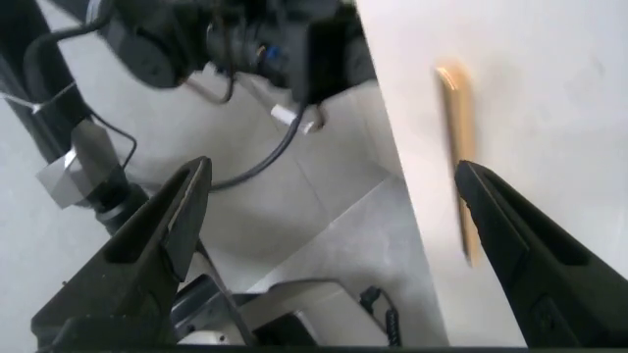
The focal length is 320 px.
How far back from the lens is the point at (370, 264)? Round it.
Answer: It's roughly 89 centimetres from the lens.
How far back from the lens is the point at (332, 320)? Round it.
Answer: It's roughly 76 centimetres from the lens.
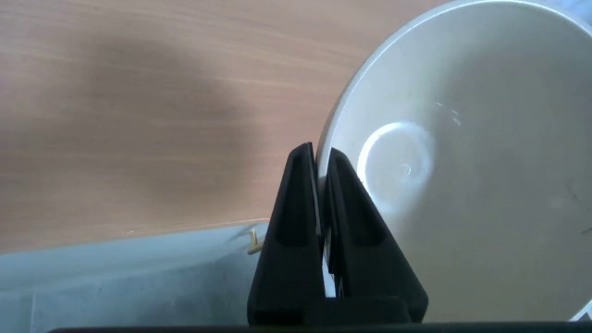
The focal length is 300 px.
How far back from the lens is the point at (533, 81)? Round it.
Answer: It's roughly 14 centimetres from the lens.
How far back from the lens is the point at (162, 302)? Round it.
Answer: It's roughly 86 centimetres from the lens.
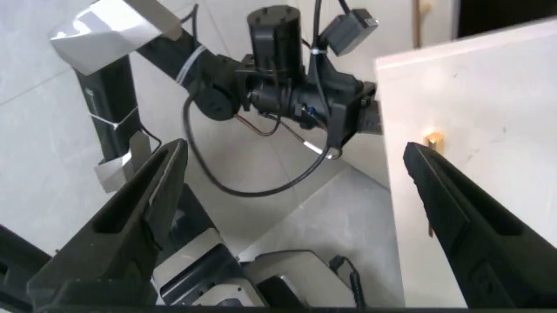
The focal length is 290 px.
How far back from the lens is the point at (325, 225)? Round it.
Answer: It's roughly 102 centimetres from the lens.
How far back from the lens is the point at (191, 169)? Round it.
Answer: It's roughly 84 centimetres from the lens.
